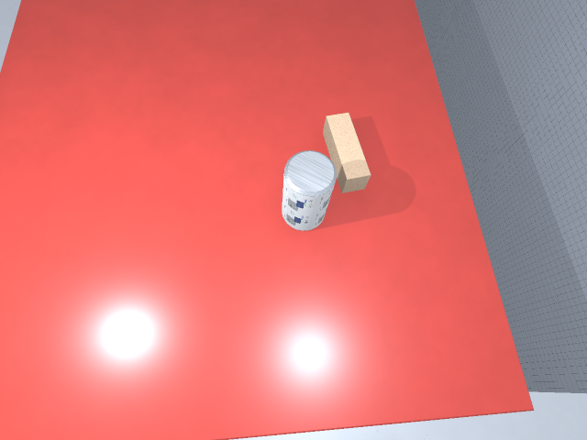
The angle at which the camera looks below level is 66 deg.
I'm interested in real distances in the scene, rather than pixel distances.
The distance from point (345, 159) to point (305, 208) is 0.123 metres.
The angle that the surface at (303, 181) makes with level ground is 0 deg.
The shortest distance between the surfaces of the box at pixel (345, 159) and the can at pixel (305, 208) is 0.037 metres.
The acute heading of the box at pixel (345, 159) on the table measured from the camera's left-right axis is 77 deg.
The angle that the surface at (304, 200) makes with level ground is 90 deg.
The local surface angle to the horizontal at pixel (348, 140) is 0 deg.
